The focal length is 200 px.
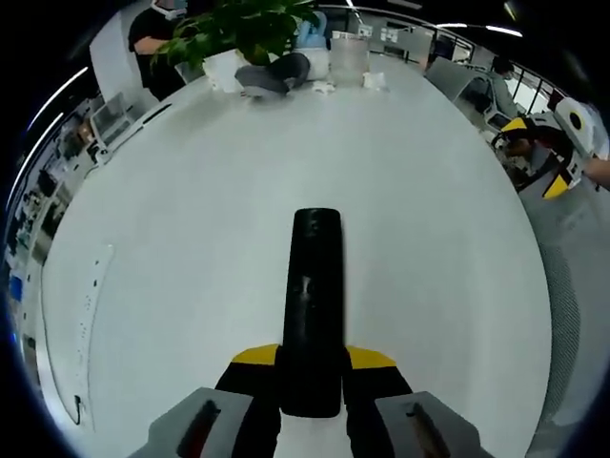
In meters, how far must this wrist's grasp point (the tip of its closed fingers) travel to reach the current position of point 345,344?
0.03

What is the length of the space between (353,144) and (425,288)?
0.615 ft

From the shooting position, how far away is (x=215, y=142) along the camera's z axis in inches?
9.69

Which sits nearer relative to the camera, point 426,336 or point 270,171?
point 426,336

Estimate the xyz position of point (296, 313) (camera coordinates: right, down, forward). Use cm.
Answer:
(-1.2, 4.0, 11.5)

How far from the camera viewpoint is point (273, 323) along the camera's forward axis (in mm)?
133

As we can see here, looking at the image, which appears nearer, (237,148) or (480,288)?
(480,288)

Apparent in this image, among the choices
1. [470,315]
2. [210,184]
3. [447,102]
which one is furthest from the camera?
[447,102]

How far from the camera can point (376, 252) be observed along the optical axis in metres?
0.16

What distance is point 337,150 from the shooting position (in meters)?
0.22

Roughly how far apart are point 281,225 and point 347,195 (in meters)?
0.07

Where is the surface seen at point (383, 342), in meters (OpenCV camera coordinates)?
(0.047, 0.067, 0.125)

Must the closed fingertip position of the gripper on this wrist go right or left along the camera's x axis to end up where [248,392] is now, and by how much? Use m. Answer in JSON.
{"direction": "left", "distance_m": 0.024}

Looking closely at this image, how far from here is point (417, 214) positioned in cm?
17.6

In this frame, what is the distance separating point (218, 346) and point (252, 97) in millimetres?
452

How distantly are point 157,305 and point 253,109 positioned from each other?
0.35 meters

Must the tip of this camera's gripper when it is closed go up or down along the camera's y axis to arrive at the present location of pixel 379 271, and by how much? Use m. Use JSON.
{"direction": "up", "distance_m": 0.031}

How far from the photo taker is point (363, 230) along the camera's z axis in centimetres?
16.8

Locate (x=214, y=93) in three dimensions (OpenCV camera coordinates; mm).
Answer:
(-286, -428, 394)

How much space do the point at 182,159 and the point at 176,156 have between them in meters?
0.02

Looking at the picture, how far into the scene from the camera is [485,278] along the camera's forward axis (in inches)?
5.60

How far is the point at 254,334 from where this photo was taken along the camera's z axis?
129mm

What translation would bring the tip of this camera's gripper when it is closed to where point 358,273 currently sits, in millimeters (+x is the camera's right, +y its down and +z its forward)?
(35, -30, 25)

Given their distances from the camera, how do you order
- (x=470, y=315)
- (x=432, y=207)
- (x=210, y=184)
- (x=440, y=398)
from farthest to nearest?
(x=210, y=184) > (x=432, y=207) > (x=470, y=315) > (x=440, y=398)

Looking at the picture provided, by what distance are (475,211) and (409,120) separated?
20.2 centimetres

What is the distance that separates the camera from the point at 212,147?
241mm

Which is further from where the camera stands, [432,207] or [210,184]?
[210,184]
